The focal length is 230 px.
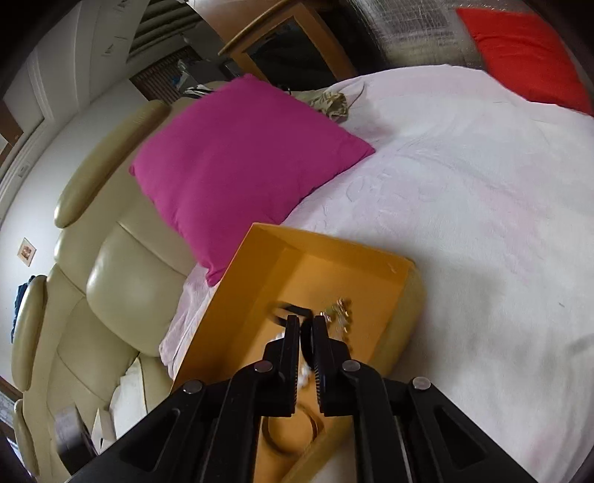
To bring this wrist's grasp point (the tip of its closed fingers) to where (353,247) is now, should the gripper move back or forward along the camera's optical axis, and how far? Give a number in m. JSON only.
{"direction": "forward", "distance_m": 0.046}

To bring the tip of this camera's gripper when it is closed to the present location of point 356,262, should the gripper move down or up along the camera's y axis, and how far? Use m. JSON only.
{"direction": "up", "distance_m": 0.036}

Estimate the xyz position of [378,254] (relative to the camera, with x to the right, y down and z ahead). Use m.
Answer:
(0.056, -0.005, 0.157)

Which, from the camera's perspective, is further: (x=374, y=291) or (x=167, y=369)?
(x=167, y=369)

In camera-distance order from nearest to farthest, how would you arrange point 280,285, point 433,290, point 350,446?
point 350,446 < point 433,290 < point 280,285

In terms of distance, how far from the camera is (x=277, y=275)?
0.965 feet

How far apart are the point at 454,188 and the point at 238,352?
1.134 ft

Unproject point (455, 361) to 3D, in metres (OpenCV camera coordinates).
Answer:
(0.124, 0.080, 0.139)

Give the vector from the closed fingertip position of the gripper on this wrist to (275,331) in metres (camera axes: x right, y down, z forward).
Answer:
(-0.030, 0.045, 0.125)

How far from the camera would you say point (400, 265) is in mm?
150

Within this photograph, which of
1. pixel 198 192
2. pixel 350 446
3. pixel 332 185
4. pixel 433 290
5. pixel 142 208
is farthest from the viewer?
pixel 142 208

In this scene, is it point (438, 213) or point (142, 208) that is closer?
point (438, 213)

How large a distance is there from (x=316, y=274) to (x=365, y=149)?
0.274 m

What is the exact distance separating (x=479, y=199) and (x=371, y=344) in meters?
0.205

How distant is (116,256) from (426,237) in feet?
1.888

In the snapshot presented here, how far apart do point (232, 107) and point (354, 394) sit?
0.458m

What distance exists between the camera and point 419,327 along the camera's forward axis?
17.2 centimetres

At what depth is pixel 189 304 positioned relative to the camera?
1.316 ft

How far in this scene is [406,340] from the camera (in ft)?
0.539

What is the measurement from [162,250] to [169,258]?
0.022 meters

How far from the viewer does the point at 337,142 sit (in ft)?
1.202

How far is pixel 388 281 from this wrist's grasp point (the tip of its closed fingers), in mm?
109

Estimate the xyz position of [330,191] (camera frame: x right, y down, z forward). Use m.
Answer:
(0.049, -0.115, 0.362)

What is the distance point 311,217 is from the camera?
1.135 ft

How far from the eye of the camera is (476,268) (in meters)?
0.168

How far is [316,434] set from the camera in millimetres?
163

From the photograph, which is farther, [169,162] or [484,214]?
[169,162]
